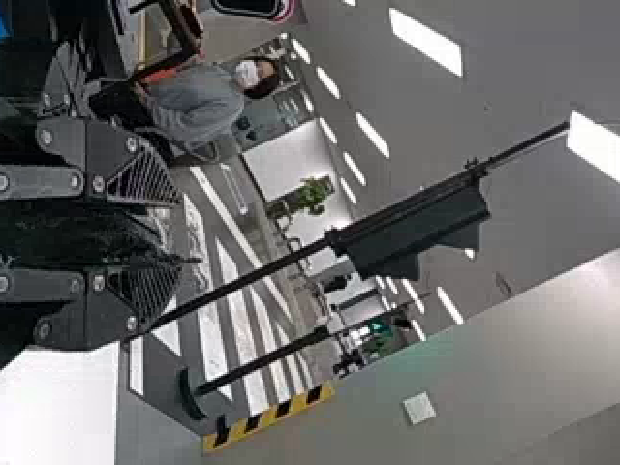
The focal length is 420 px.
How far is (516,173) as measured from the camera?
3.316 metres

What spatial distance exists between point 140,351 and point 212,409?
770 millimetres

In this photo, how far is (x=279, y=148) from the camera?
744.6 centimetres

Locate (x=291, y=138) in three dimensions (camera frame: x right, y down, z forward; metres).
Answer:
(-0.321, -1.649, 7.389)

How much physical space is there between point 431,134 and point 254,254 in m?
3.561

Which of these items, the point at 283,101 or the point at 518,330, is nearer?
the point at 518,330

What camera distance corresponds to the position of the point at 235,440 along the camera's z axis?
2.315m

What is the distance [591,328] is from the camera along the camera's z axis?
2.087 m

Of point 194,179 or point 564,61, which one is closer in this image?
point 564,61

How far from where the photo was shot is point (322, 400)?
2.311 meters

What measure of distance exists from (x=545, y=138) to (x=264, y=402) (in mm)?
3093

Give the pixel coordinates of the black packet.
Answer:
[57,235]

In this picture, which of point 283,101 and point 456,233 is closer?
point 456,233

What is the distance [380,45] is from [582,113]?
308.6 centimetres

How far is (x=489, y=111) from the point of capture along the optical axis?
3.347 metres

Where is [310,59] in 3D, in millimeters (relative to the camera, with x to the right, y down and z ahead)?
(19, -3103, 7494)

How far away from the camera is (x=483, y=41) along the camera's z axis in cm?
303.6

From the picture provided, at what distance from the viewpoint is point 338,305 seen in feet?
32.242
